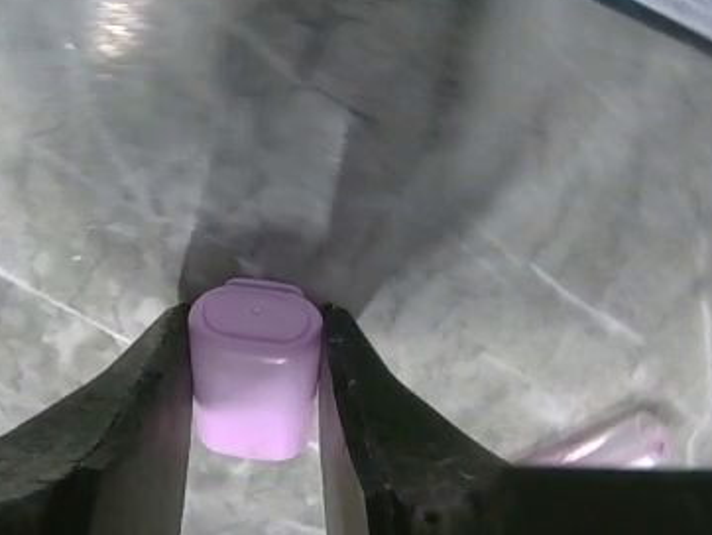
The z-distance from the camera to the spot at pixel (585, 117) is 0.112 meters.
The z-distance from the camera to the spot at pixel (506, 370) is 0.159 meters.
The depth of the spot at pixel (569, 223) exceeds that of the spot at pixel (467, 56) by 0.023 meters.
